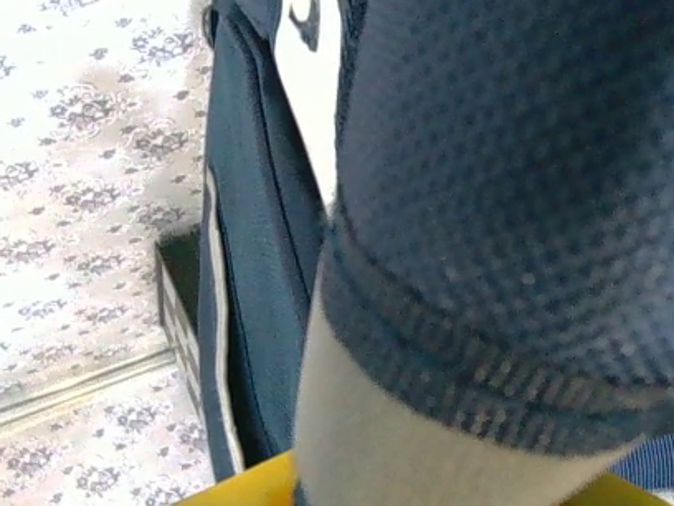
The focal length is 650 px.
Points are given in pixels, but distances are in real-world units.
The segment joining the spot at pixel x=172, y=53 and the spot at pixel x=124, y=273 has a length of 32.1 cm.
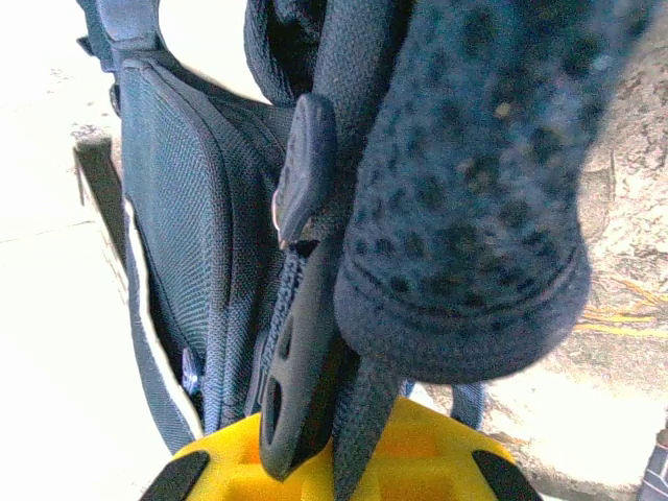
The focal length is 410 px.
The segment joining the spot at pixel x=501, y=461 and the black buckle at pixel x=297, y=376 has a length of 3.3 cm.
